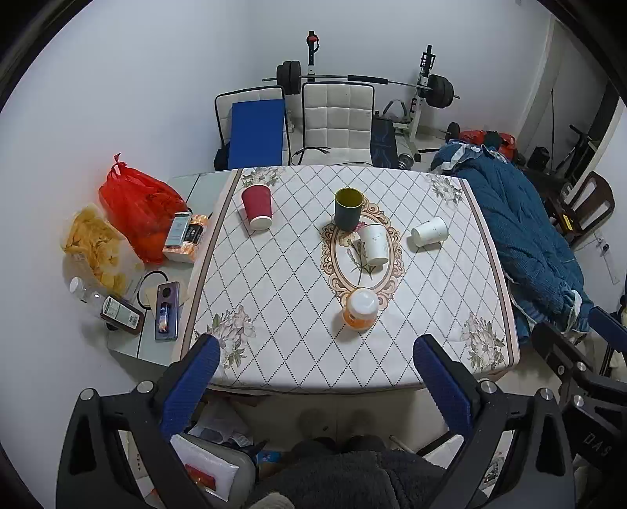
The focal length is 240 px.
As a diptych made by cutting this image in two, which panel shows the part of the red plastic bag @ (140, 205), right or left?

Left

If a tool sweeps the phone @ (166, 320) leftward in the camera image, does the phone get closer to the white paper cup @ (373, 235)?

No

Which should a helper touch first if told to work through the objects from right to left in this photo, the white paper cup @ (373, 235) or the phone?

The white paper cup

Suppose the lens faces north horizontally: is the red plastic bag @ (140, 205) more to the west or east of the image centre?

West

